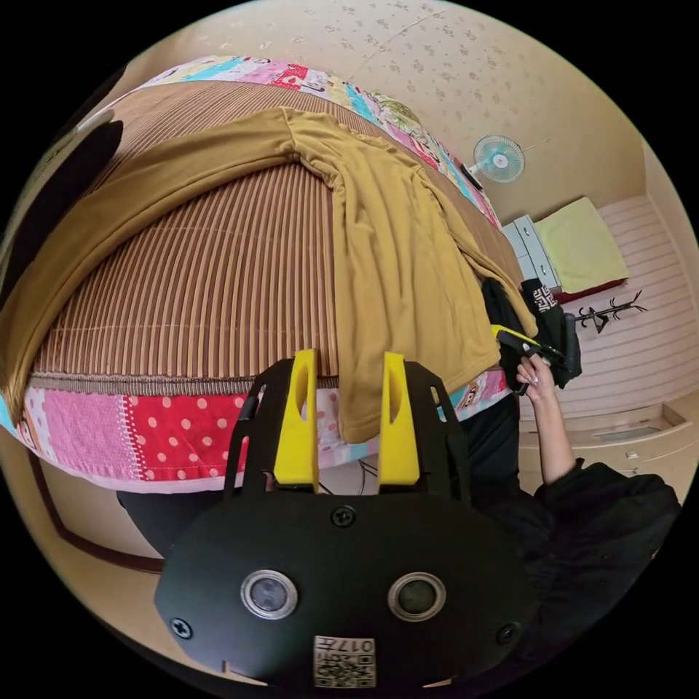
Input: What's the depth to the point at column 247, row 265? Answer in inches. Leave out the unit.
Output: 7.9
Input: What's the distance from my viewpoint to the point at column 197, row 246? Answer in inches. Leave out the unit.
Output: 6.7
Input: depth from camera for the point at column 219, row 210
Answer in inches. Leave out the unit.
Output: 7.3
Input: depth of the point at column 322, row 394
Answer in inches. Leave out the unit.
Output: 9.1
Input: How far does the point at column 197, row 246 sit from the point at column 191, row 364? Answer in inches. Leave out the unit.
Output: 5.2
